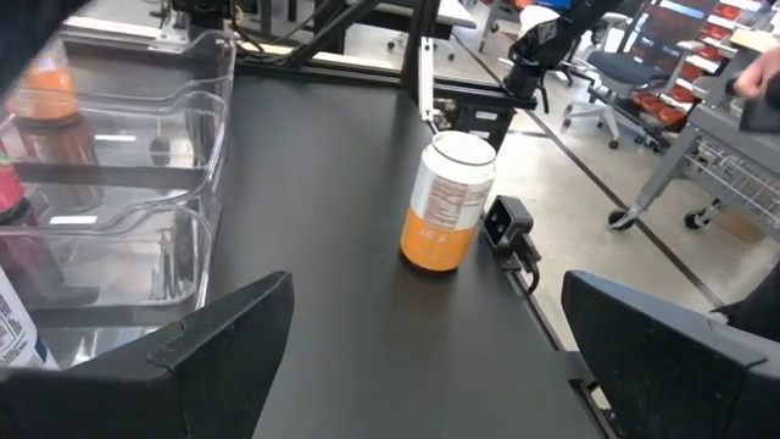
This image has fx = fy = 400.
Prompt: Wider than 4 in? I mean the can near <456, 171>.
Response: no

